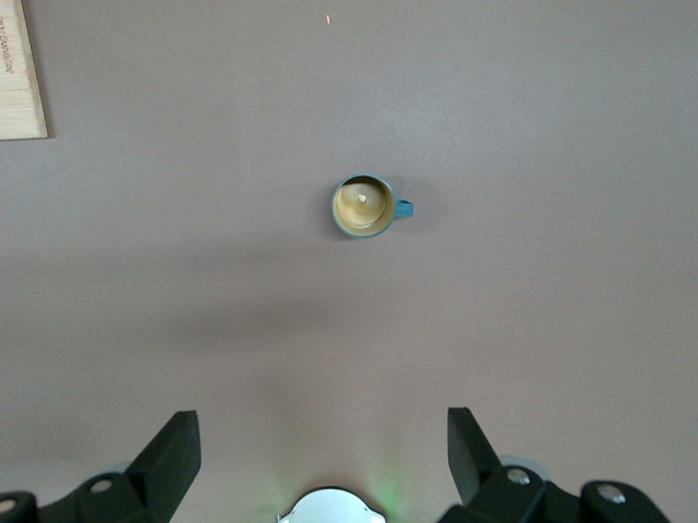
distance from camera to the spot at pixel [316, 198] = 63 cm.
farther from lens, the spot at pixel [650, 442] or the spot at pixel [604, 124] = The spot at pixel [650, 442].
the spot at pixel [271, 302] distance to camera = 66 cm.
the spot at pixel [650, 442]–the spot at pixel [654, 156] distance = 47 cm.
